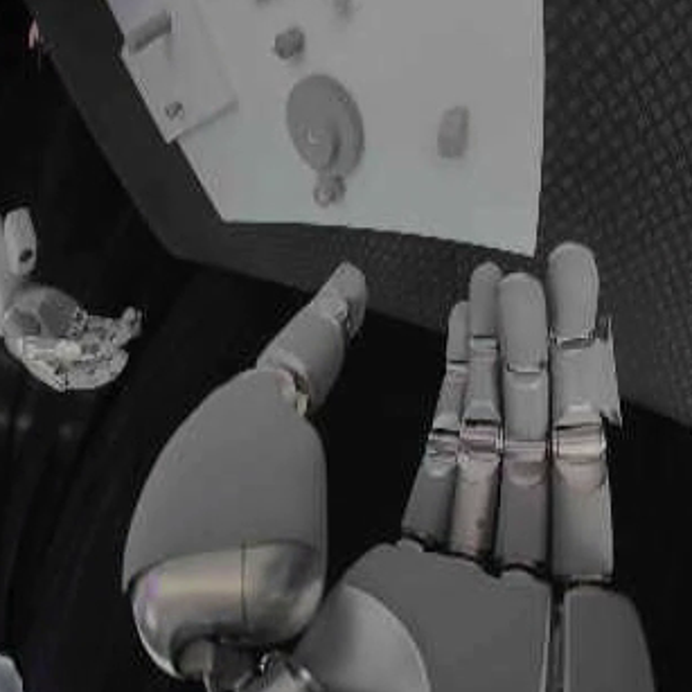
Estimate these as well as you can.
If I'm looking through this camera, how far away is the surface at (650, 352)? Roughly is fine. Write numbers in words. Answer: fifteen centimetres
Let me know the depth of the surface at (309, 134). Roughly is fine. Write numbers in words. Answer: twenty centimetres
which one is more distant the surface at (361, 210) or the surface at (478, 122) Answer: the surface at (361, 210)
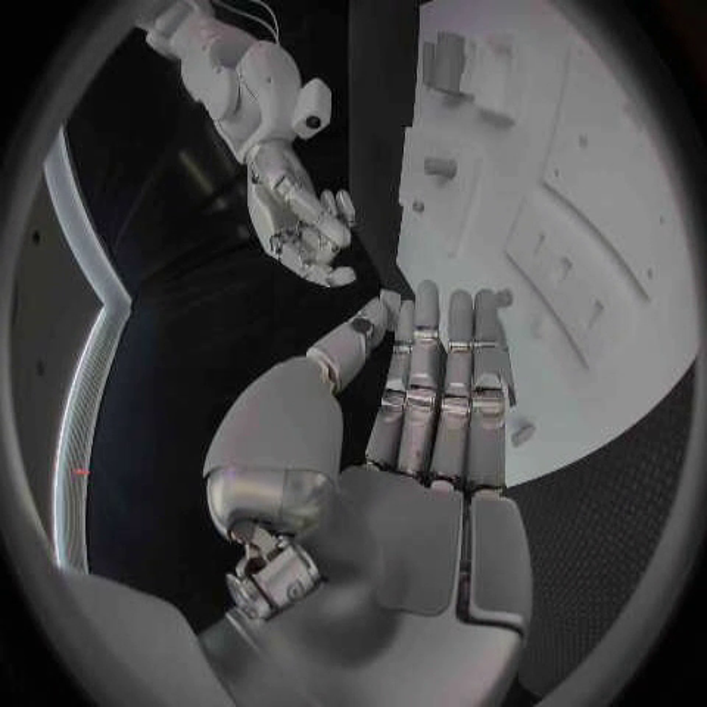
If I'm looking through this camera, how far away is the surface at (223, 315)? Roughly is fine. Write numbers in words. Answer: ninety-three centimetres
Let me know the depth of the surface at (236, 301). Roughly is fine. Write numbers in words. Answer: ninety-seven centimetres
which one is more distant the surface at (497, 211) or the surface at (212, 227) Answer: the surface at (212, 227)
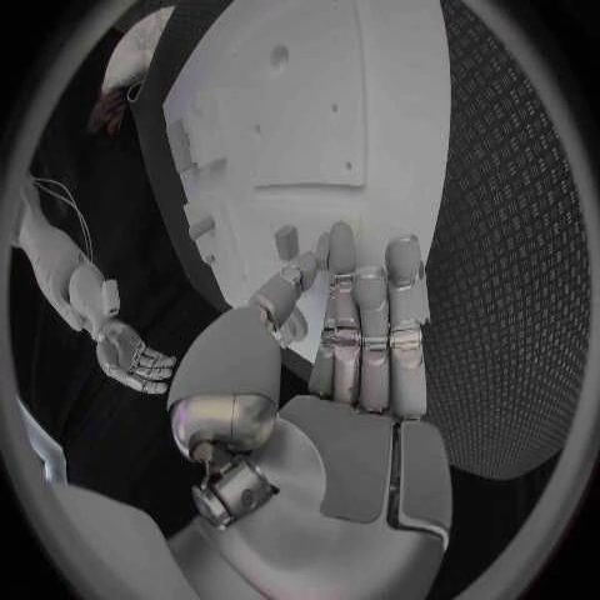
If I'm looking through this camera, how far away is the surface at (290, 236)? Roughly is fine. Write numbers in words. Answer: thirteen centimetres
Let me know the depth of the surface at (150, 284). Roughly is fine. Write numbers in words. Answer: ninety-one centimetres
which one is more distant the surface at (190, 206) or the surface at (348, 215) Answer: the surface at (190, 206)
